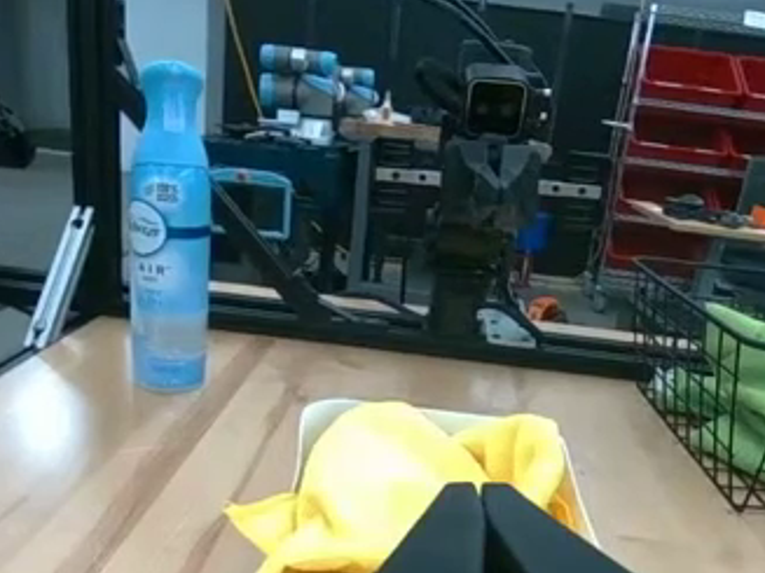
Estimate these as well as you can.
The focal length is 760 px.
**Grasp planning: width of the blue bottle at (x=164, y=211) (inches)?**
2.2

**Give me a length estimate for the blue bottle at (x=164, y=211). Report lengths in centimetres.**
23.7

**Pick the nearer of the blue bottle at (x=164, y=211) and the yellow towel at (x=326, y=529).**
yellow towel

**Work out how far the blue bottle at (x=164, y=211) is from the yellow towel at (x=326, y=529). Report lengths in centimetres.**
33.1

